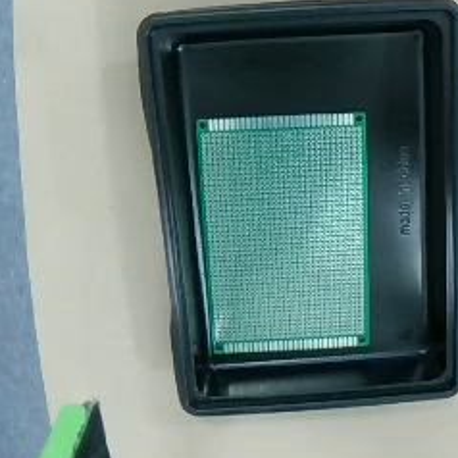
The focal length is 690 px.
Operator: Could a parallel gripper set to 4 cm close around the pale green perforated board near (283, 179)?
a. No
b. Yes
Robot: a. No
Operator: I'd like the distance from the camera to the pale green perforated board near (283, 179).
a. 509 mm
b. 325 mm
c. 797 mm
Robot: b. 325 mm
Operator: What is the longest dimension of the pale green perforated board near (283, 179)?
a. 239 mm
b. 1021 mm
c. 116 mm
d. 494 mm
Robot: c. 116 mm
